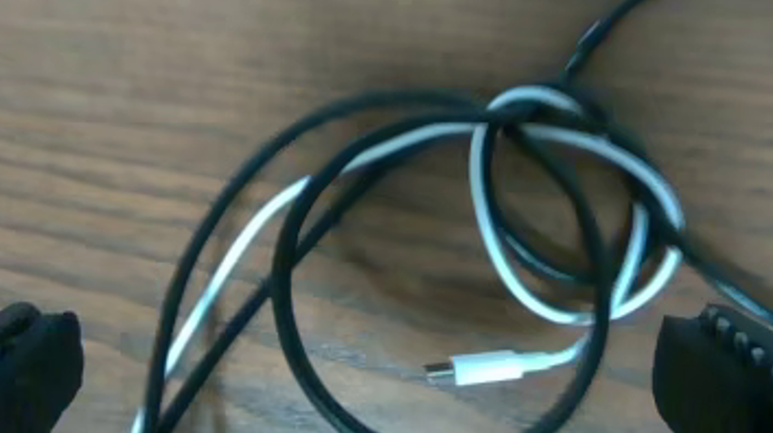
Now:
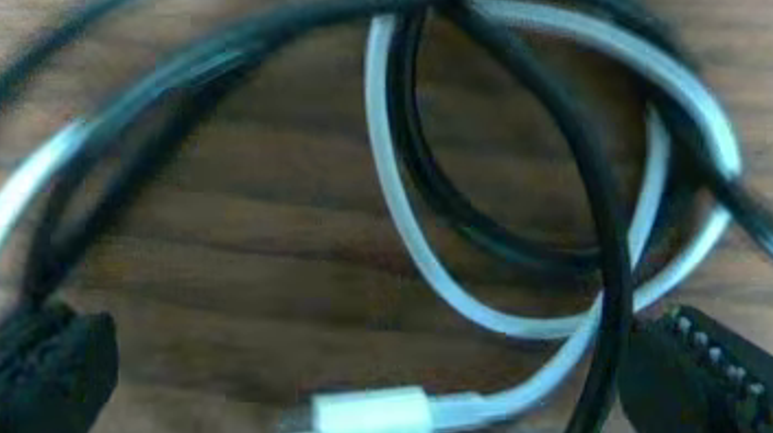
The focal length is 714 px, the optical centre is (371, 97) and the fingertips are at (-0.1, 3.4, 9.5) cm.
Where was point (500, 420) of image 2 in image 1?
[555, 366]
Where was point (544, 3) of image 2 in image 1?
[566, 128]
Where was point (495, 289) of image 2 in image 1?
[551, 298]
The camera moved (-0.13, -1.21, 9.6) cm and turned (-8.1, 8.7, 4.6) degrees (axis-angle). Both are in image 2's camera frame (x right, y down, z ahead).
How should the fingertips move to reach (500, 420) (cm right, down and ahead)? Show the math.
Match in image 1: (555, 366)
Lens distortion: small
Without the rotation = (555, 366) rotated by (8.1, -8.7, -4.6) degrees = (453, 240)
Parallax in y = 240 − 420 = -180 px
Pixels from centre = 240 − 97 = 143 px
Depth = (focal length × move down − pixels from centre × move ahead) ÷ parallax = (714 × (-1.21) − 143 × 9.6) ÷ (-180) = (-863.94 − 1372.8) ÷ (-180) = -2236.74 ÷ (-180) = 12.4 cm
Right of the camera = (x − centre x) × depth ÷ focal length = (500 − 371) × 12.4 ÷ 714 = 2.2 cm
Down from the camera = (y − centre y) × depth ÷ focal length = (420 − 97) × 12.4 ÷ 714 = 5.6 cm
Offset = (right, down, depth) − fingertips = (2.2, 5.6, 12.4) − (-0.1, 3.4, 9.5) = (2.3, 2.2, 2.9) cm
Is that point where the fingertips would close? no
